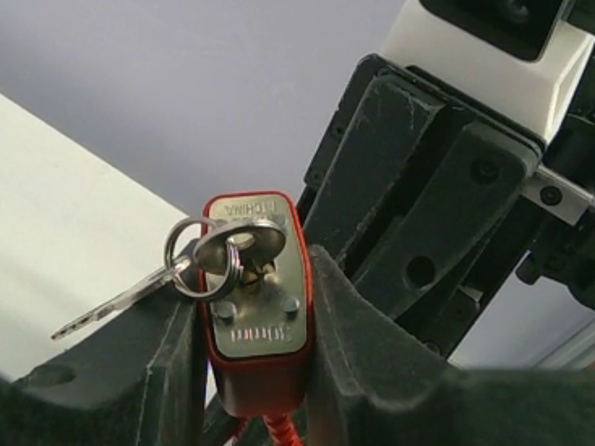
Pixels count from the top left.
more distant: the spot at pixel (117, 258) or the spot at pixel (380, 227):
The spot at pixel (117, 258).
the spot at pixel (190, 286) vs the spot at pixel (404, 359) nearer camera:
The spot at pixel (404, 359).
front-most of the spot at pixel (414, 124), the spot at pixel (114, 77):
The spot at pixel (414, 124).
the spot at pixel (393, 54) depth:
19.8 centimetres.
